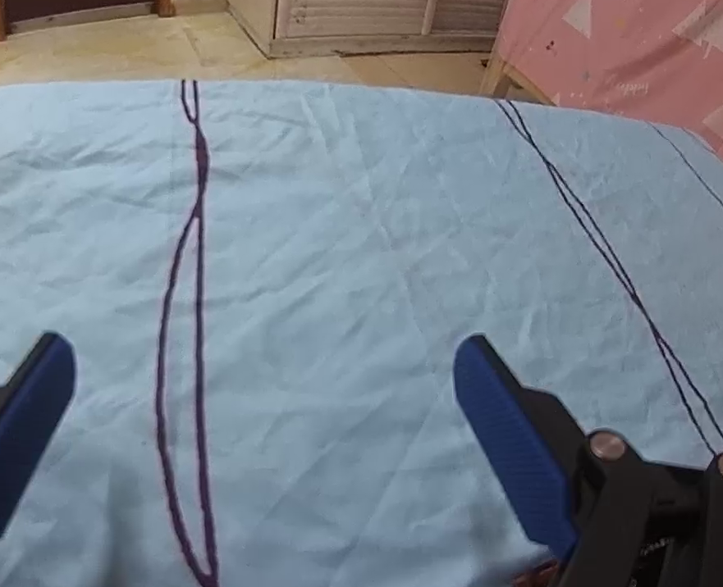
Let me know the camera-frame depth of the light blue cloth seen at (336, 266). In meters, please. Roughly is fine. approximately 0.20 m
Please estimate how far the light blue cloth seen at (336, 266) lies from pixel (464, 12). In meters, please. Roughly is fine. approximately 2.46 m
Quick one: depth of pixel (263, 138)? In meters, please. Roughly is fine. approximately 0.24 m
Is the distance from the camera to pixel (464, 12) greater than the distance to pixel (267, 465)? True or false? true
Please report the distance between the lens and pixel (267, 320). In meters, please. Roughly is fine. approximately 0.18 m
